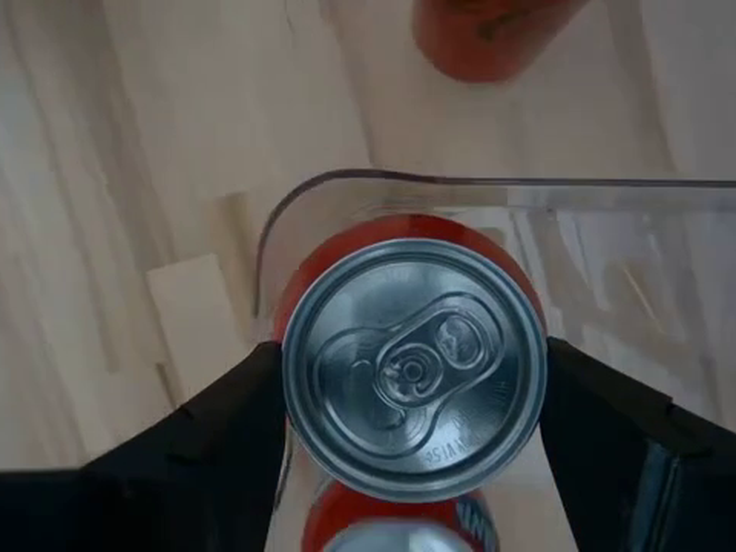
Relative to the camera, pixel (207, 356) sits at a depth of 27.2 cm.
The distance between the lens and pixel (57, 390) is 28.1 cm.
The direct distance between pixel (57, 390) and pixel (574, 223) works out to 30.0 cm.
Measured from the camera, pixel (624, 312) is 25.5 cm away.
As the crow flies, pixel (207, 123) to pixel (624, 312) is 23.5 cm.
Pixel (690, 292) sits 25.2 cm from the camera.
